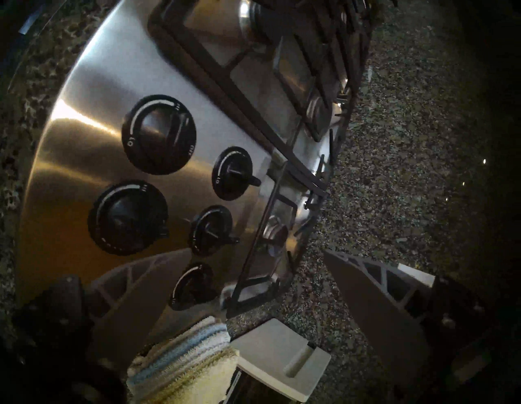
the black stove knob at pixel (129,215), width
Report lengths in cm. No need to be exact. 7
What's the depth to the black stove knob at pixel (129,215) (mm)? 157
